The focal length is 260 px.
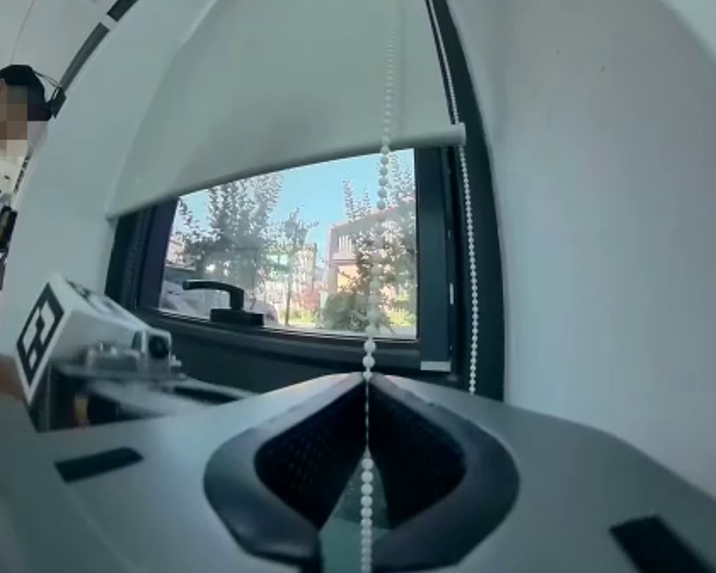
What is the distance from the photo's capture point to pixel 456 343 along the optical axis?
0.867 ft

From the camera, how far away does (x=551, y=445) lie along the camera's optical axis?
5.2 centimetres

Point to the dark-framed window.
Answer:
(300, 341)

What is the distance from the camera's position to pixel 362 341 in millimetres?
321

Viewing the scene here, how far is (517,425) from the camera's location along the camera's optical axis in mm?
64

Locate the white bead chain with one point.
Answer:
[384, 144]

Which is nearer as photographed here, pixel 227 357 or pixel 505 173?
pixel 505 173

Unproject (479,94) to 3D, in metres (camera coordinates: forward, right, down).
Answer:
(0.235, 0.144, -0.224)

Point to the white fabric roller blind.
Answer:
(275, 57)

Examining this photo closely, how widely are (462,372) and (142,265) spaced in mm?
669

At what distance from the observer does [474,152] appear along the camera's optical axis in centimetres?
23.3

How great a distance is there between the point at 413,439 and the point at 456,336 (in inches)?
7.97

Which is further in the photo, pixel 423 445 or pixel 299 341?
pixel 299 341

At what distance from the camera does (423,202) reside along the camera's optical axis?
290 millimetres

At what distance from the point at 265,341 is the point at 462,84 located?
1.380 feet

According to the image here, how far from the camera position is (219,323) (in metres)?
0.404

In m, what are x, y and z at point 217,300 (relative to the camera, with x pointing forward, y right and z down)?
(0.435, -0.251, 0.030)

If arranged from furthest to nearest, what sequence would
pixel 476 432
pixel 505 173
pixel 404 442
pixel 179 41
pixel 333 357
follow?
pixel 179 41 > pixel 333 357 > pixel 505 173 > pixel 404 442 > pixel 476 432

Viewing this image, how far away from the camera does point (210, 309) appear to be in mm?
437

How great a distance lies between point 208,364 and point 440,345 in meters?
0.352
